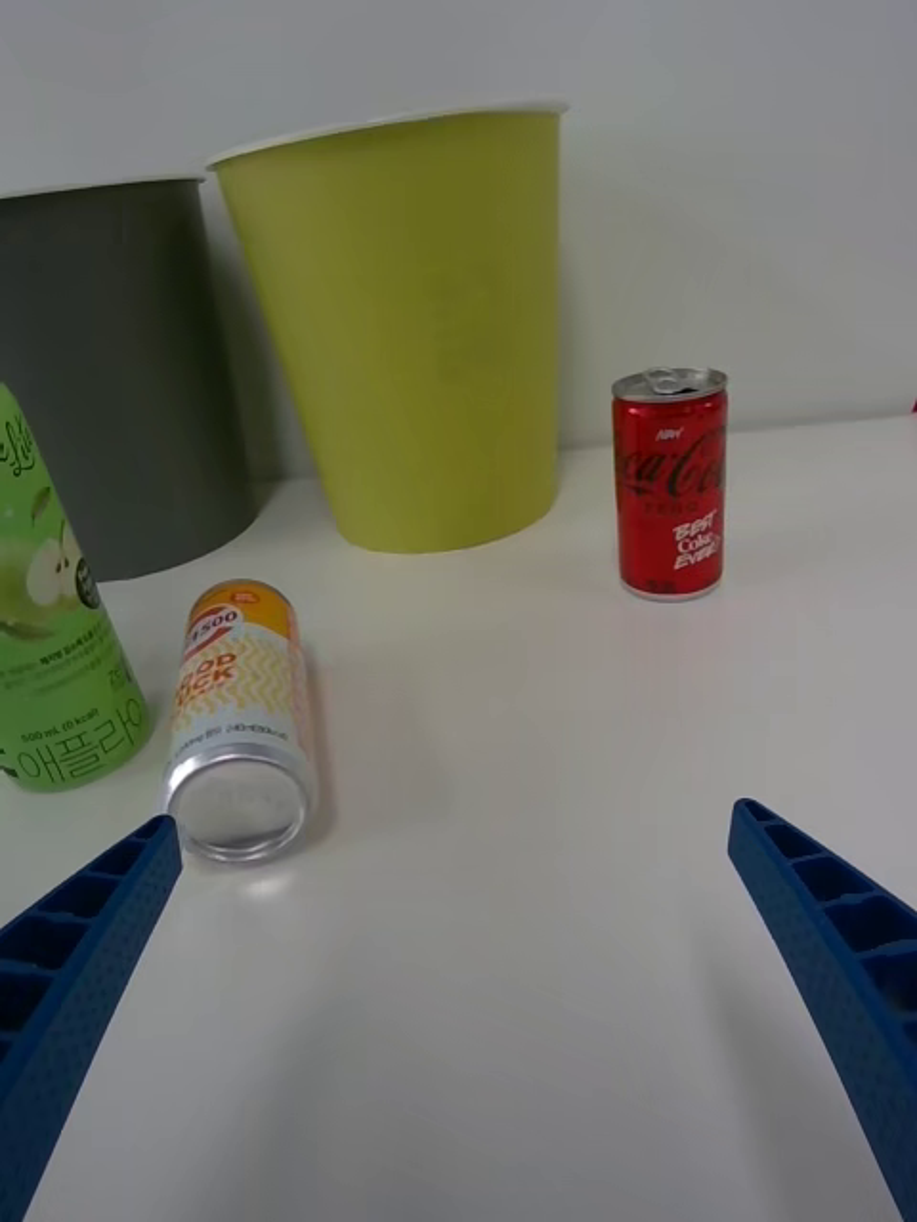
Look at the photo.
The estimated length of the red can at (x=669, y=443) is 11.1 centimetres.
The width of the orange-white can at (x=243, y=757) is 4.9 centimetres.
Between the orange-white can at (x=243, y=757) and the red can at (x=669, y=443), the greater distance from the camera belongs to the red can.
A grasp on the red can at (x=669, y=443) requires a jaw opening of about 4.9 centimetres.
The Euclidean distance from the red can at (x=669, y=443) to the orange-white can at (x=243, y=757) measures 22.5 centimetres.
